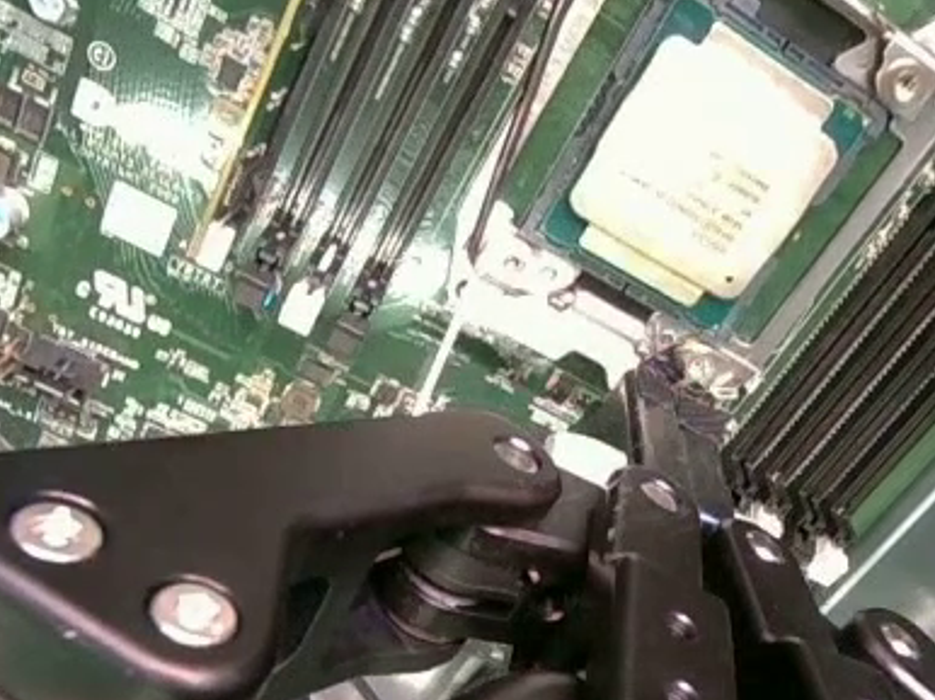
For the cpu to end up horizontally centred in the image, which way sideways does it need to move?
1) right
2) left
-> 2) left
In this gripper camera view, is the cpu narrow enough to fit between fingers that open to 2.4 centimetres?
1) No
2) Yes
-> 1) No
